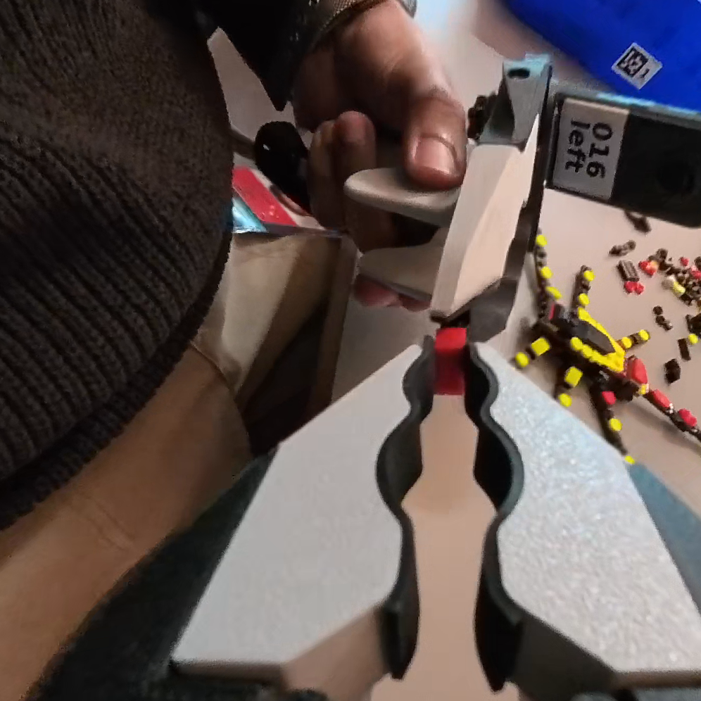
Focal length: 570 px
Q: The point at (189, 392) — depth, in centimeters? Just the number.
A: 28.5
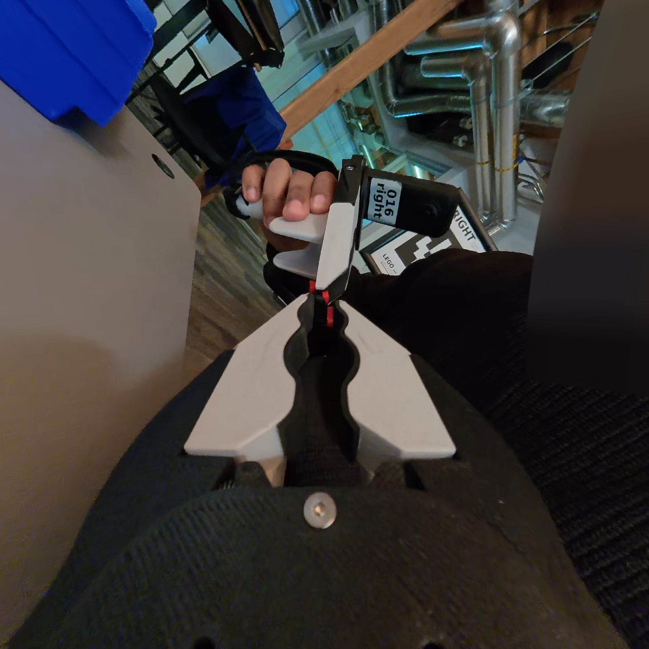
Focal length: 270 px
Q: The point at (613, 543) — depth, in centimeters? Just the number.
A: 13.2
